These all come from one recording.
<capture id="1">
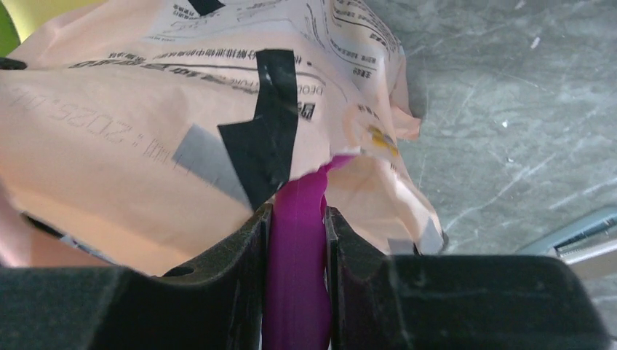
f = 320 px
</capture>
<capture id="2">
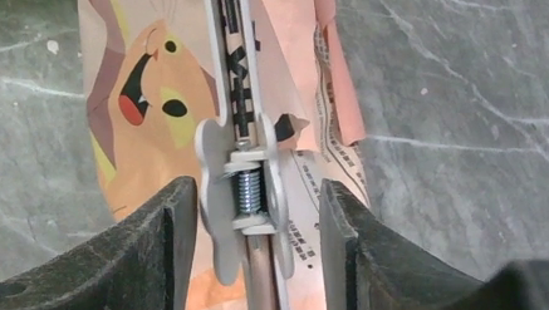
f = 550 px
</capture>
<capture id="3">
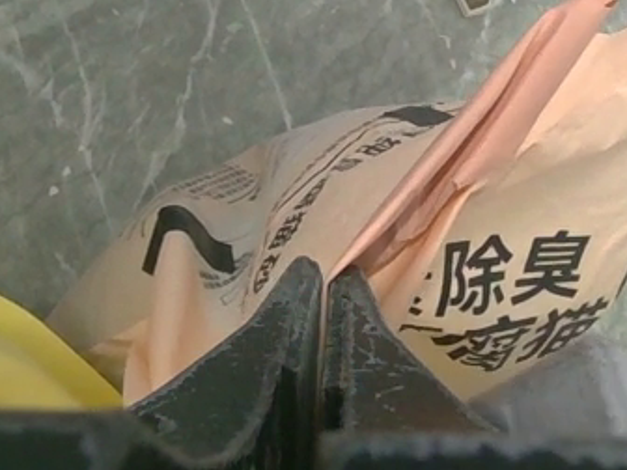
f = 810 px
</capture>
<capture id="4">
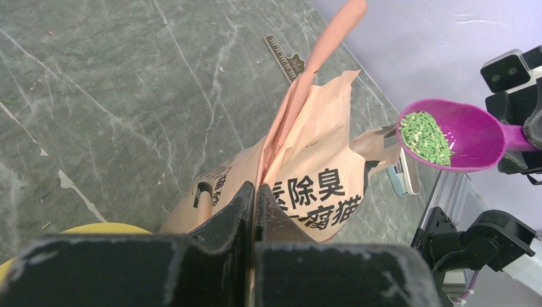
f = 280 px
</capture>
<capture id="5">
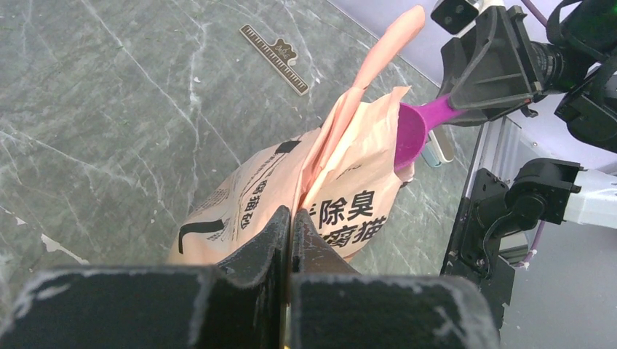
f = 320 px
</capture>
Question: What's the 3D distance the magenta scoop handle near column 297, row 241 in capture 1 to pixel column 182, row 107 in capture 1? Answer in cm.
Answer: 8.0

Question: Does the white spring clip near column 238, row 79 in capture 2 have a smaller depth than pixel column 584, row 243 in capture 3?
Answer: Yes

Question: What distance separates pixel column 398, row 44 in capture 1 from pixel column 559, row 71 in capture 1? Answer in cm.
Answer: 12.9

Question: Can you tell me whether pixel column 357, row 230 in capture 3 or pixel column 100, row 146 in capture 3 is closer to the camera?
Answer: pixel column 357, row 230 in capture 3

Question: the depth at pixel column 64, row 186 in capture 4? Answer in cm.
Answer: 28.1

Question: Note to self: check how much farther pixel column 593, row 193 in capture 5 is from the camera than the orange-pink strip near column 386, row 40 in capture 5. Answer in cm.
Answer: 22.0

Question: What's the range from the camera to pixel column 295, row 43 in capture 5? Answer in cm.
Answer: 54.4

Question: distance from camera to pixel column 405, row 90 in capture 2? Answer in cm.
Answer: 34.4

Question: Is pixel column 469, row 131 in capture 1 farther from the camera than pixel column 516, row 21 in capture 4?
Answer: No

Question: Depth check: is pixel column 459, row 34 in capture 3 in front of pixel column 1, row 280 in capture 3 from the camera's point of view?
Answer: No

